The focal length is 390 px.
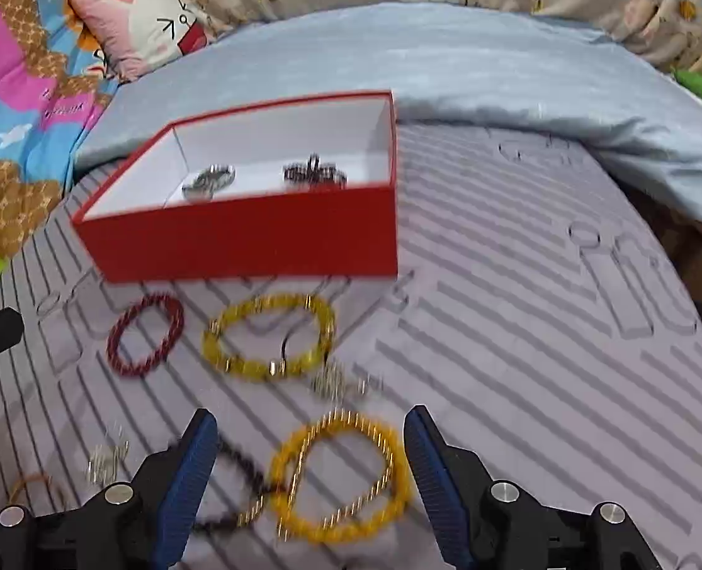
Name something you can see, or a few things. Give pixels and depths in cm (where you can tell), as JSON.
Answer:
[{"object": "dark bead string", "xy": [315, 175]}, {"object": "orange bead bracelet", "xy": [340, 477]}, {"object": "yellow bead bracelet", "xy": [271, 336]}, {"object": "red bead bracelet", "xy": [145, 335]}, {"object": "red box", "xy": [245, 241], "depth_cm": 23.0}]

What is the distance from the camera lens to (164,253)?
241mm

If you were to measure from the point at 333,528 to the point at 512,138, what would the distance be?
15.70 inches

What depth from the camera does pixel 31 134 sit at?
0.442 meters

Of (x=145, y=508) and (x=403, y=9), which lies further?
(x=403, y=9)

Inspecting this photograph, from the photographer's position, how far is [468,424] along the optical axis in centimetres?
17.1

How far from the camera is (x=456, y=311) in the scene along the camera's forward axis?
0.219 metres

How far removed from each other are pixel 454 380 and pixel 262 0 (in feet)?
3.992

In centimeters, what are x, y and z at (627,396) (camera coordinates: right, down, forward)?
(15.1, 5.5, 16.5)

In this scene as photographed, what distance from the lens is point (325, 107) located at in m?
0.340

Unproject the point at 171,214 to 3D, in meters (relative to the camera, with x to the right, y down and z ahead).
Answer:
(-0.107, -0.045, 0.217)

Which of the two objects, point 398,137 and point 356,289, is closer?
point 356,289

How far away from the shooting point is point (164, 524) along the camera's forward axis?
6.1 cm

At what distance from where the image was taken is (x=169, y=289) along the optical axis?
25.9 centimetres

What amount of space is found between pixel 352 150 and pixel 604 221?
9.48 inches

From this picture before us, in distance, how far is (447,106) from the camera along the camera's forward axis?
392 mm

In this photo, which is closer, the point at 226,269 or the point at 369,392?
the point at 369,392

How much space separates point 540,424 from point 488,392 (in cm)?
3.2
